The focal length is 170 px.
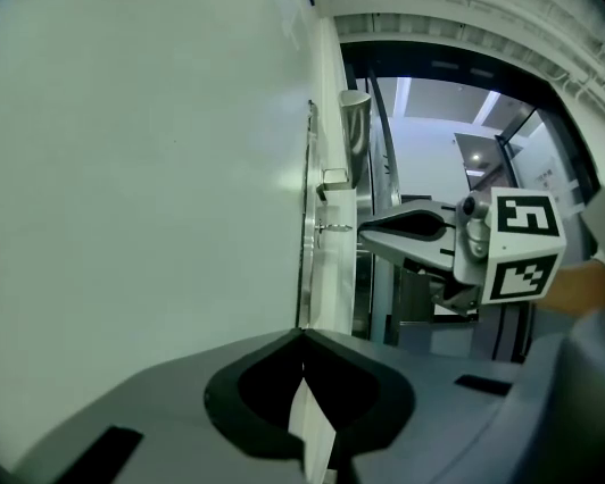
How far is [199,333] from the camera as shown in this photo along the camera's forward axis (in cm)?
6.4

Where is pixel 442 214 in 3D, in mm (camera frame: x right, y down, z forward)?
(151, -30, 154)

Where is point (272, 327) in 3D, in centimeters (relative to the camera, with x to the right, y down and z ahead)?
(-2.4, 6.9, 12.8)

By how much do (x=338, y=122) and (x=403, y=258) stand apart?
31.4 centimetres

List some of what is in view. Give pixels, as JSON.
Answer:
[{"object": "key", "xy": [337, 227]}]

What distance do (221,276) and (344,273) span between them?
0.789 ft

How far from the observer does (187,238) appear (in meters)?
0.060

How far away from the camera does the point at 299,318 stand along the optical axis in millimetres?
176

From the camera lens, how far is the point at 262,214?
11.4 cm

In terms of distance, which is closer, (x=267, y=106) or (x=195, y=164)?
(x=195, y=164)

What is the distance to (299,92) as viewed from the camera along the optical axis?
177 millimetres

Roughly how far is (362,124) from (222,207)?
0.122m

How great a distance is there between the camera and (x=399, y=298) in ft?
1.730

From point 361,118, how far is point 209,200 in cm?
12.2

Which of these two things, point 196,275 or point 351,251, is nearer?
point 196,275

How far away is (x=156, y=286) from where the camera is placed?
4.7 centimetres

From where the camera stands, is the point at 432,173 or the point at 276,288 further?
the point at 432,173

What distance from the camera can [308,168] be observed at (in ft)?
0.661
